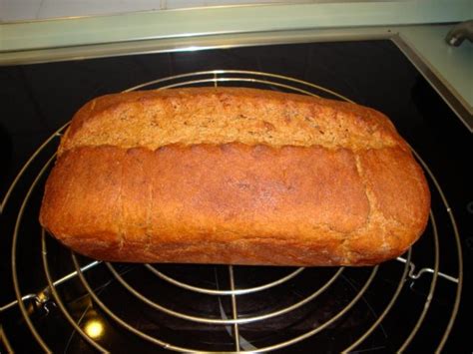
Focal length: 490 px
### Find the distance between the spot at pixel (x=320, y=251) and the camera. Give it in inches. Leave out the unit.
14.6

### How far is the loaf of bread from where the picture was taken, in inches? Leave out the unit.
14.2

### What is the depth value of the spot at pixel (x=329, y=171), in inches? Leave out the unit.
14.4

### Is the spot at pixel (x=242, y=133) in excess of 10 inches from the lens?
Yep.

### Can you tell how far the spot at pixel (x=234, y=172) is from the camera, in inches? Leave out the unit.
14.3

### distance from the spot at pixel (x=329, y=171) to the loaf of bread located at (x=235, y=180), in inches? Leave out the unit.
2.8

